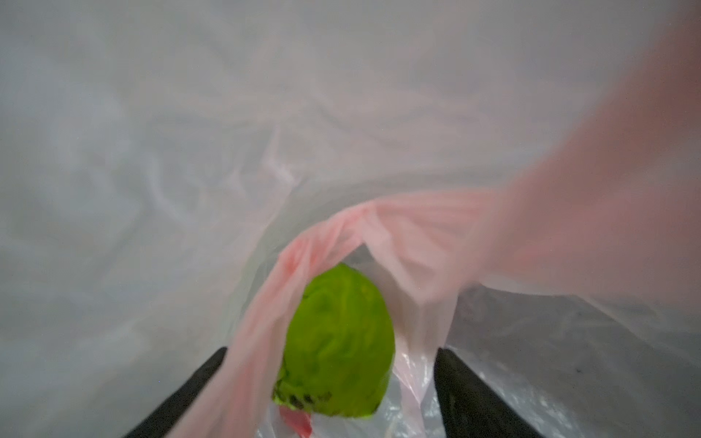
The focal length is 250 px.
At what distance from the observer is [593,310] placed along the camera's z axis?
12.5 centimetres

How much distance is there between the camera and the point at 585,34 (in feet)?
0.520

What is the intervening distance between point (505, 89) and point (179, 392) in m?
0.225

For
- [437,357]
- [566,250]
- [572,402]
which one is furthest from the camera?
[566,250]

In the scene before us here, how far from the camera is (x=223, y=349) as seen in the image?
9.1 centimetres

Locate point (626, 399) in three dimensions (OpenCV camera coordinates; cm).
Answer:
(13.3, 7.8, 11.4)

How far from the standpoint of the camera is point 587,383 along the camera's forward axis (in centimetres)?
11.9

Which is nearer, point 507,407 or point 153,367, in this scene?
point 507,407

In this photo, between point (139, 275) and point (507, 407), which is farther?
point (139, 275)

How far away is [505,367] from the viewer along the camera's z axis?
13.0 centimetres

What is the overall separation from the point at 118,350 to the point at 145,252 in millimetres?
77

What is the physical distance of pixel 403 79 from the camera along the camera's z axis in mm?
188

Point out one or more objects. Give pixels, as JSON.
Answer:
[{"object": "green fruit", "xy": [341, 341]}]

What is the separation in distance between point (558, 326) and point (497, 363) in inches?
1.41

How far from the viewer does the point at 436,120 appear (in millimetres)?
175

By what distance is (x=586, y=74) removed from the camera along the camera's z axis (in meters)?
0.153

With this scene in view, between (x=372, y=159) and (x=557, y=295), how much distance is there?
0.132 m

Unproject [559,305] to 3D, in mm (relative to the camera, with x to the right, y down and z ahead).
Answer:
(117, 43, 130)
